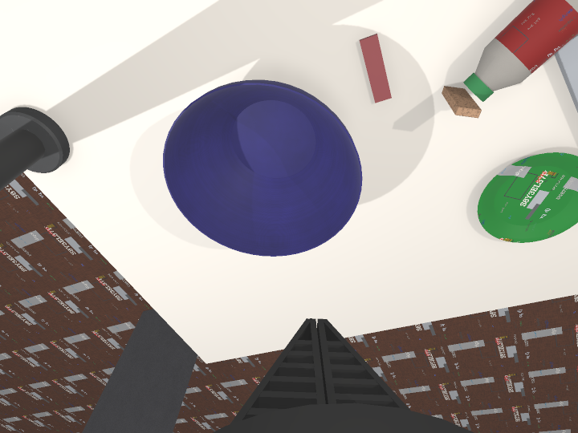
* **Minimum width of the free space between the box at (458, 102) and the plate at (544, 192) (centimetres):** 10.9 centimetres
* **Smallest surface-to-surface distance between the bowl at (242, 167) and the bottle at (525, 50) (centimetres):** 13.3 centimetres
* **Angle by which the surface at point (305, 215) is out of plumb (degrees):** 28 deg
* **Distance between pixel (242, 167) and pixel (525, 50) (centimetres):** 33.5 centimetres
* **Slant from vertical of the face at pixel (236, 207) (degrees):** 29 deg
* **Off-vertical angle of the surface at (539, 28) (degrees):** 60 deg
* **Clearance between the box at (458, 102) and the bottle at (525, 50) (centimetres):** 0.4 centimetres
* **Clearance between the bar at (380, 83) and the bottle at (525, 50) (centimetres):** 7.5 centimetres
